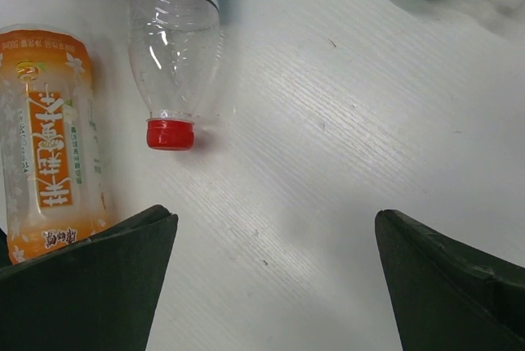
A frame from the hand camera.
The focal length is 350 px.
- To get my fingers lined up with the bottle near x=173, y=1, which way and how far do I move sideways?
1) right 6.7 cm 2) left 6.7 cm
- 2
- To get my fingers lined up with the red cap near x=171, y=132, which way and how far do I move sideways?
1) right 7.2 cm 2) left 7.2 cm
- 2
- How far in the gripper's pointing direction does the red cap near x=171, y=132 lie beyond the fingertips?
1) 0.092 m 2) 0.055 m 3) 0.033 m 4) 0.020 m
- 1
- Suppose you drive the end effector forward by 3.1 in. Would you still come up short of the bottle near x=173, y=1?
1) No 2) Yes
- 2
